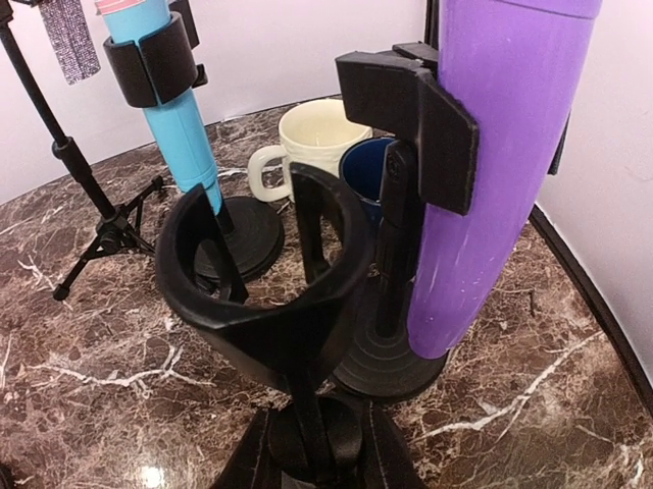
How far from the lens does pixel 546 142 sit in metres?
0.066

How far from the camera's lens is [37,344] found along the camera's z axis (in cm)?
29.1

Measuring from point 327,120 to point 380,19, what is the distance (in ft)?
0.872

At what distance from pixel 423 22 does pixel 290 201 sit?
400 mm

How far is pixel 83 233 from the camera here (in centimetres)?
38.7

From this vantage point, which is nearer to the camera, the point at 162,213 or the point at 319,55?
the point at 162,213

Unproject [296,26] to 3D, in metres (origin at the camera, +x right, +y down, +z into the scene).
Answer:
(-0.030, -0.323, 0.448)

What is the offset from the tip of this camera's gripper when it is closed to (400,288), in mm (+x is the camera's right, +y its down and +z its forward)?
(49, -26, 108)

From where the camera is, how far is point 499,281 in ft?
0.982

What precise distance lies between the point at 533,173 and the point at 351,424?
0.249 ft

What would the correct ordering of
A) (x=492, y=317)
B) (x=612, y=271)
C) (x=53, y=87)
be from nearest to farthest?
(x=492, y=317) < (x=612, y=271) < (x=53, y=87)

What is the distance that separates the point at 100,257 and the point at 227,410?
0.217 meters

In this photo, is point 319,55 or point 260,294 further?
point 319,55

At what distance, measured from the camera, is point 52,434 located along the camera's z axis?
0.232m

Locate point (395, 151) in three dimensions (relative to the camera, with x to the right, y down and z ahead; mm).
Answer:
(31, -37, 133)

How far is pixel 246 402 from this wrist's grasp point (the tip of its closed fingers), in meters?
0.184

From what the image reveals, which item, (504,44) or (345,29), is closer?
(504,44)

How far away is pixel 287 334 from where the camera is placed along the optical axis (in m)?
0.063

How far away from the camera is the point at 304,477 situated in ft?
0.229

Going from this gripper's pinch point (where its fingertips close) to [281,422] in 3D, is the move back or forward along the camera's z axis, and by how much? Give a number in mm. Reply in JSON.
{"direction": "back", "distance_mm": 17}

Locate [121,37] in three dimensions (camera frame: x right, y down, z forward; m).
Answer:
(-0.099, -0.105, 0.136)

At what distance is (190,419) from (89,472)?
0.115 meters

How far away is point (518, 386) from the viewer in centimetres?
23.7

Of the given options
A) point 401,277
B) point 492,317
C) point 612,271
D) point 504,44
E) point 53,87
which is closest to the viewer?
point 504,44

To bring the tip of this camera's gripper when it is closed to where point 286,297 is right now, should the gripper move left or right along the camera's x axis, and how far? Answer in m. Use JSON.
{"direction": "left", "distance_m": 0.028}

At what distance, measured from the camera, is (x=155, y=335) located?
295 millimetres

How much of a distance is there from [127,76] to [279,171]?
272 millimetres
